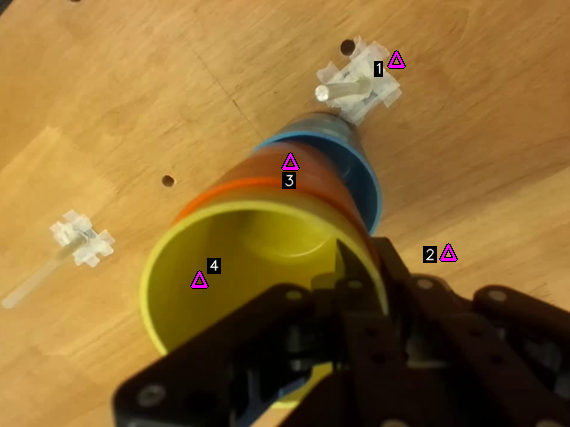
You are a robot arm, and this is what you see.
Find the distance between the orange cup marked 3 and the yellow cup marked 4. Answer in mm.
The vector from the orange cup marked 3 to the yellow cup marked 4 has a length of 64 millimetres.
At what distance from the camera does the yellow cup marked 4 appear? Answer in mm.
The depth of the yellow cup marked 4 is 188 millimetres.
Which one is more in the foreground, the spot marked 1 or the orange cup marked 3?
Weighing the spot marked 1 against the orange cup marked 3 for camera distance, the nearer is the orange cup marked 3.
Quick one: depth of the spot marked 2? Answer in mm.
Measured from the camera, the spot marked 2 is 323 millimetres away.
